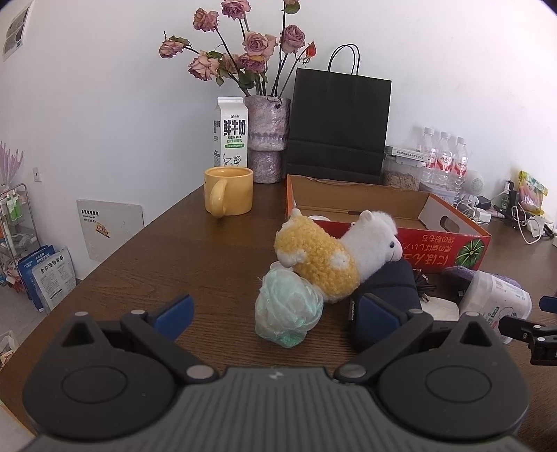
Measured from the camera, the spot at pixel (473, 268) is 0.335 m away.
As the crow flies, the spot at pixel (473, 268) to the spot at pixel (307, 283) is 0.314 m.
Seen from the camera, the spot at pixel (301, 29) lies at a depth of 0.601 m.
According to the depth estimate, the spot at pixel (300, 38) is 0.475 m from the camera.
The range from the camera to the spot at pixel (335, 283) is 0.247 m.
